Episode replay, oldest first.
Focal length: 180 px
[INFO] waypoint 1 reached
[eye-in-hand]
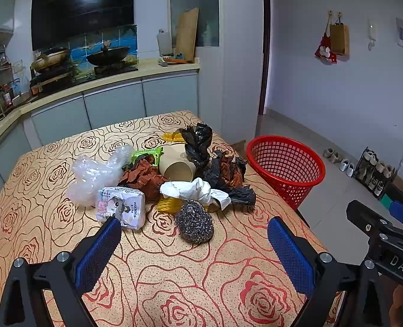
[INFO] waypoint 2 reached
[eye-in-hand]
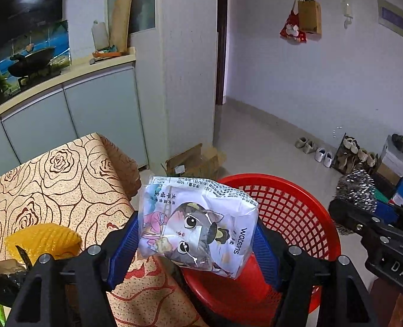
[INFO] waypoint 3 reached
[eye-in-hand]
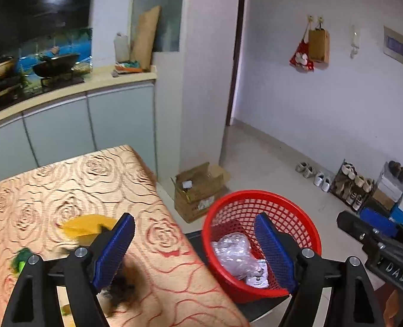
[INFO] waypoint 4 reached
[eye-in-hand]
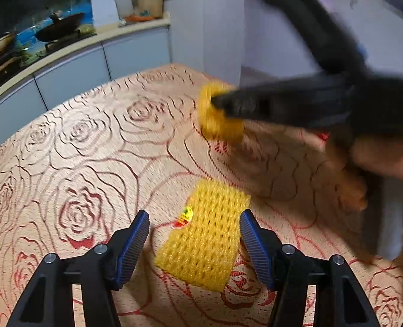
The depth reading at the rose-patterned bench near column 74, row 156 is 19 cm.
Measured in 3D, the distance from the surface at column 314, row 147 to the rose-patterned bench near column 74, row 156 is 30 cm.
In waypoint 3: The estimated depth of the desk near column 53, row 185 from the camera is 28 cm.
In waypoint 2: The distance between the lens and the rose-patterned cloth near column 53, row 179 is 23 cm.
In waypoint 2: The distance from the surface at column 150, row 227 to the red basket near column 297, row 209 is 24 cm.
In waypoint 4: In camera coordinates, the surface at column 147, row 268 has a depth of 11 cm.
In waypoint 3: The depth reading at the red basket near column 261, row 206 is 35 cm.
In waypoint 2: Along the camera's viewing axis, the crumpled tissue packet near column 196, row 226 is 10 cm out.
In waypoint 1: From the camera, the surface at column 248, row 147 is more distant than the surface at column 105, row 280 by 26 cm.
